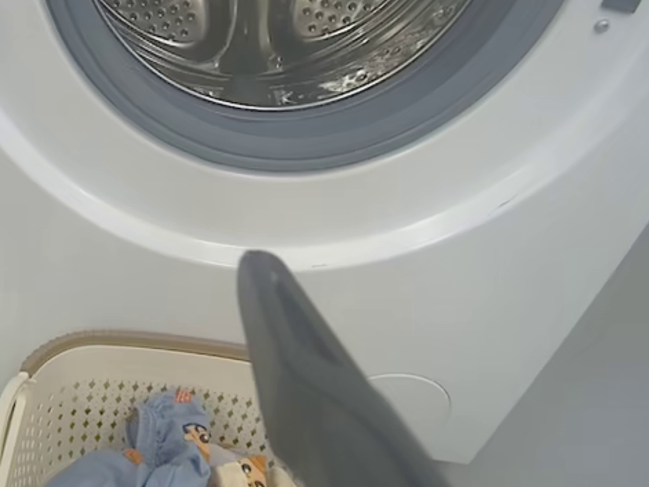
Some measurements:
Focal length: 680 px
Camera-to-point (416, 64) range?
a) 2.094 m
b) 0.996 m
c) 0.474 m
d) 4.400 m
c
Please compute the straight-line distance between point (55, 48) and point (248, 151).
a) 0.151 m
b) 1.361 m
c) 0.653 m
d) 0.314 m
a
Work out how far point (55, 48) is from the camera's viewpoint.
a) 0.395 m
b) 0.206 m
a
